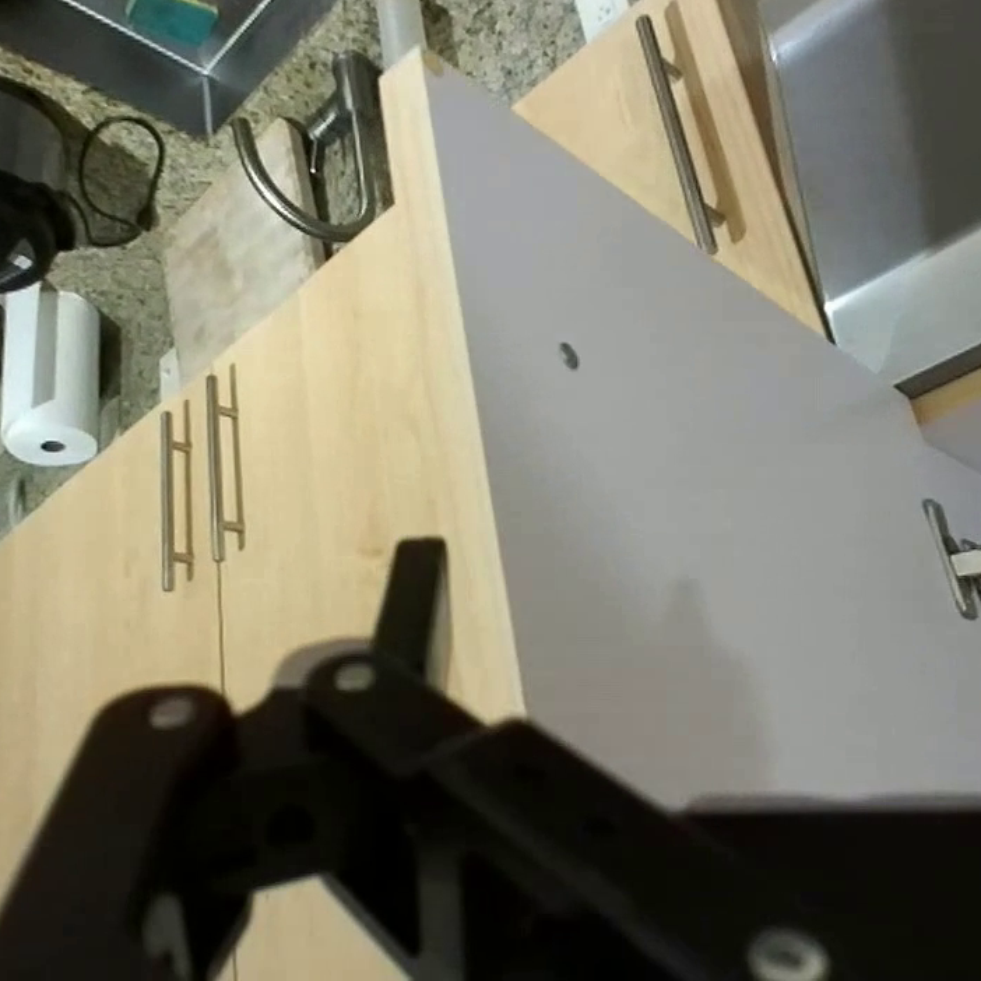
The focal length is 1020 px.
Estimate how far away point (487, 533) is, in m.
0.230
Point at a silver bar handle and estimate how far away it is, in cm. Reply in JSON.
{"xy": [175, 556], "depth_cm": 103.2}
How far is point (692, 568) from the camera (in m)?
0.293
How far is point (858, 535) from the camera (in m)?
0.416
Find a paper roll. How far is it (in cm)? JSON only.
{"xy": [45, 410], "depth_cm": 166.7}
